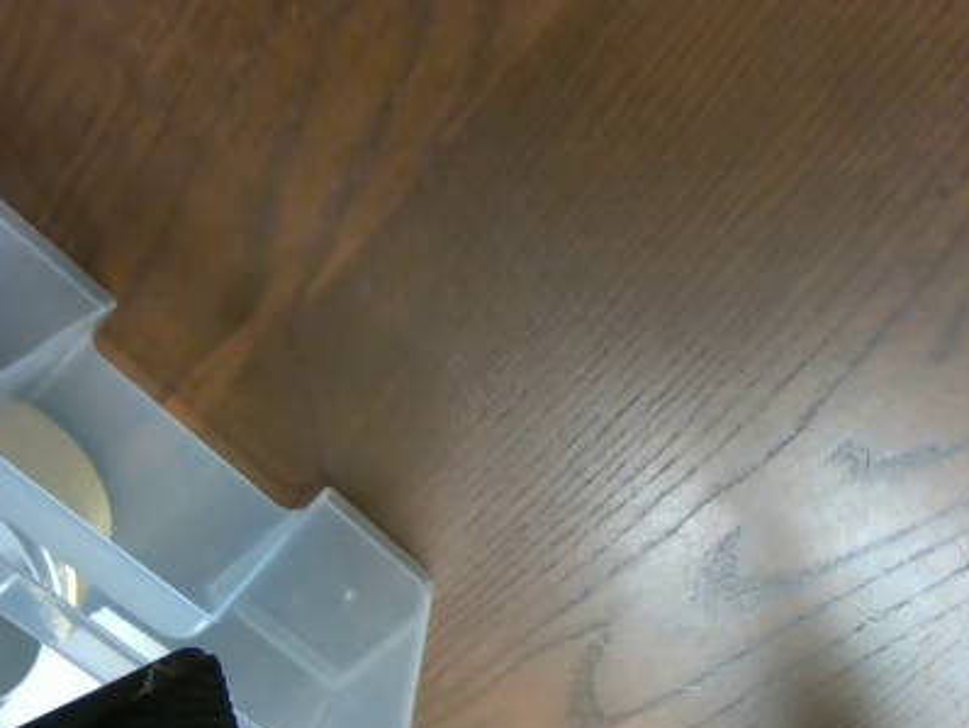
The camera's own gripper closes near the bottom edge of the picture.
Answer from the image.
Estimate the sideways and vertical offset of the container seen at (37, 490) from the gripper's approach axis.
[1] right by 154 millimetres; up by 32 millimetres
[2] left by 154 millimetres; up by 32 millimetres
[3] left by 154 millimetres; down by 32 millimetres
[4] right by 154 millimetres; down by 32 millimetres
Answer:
3
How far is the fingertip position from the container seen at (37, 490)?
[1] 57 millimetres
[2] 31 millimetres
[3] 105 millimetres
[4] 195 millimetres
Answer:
4
